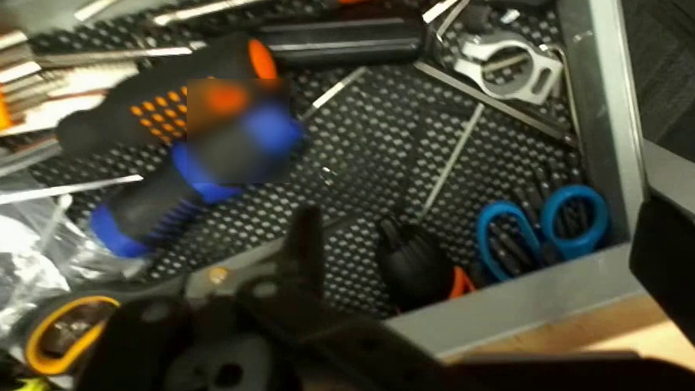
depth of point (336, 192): 30.8 centimeters
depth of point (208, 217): 30.7 centimeters
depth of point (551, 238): 29.7 centimeters
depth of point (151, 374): 8.9 centimeters
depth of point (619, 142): 25.4 centimeters
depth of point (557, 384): 8.3 centimeters
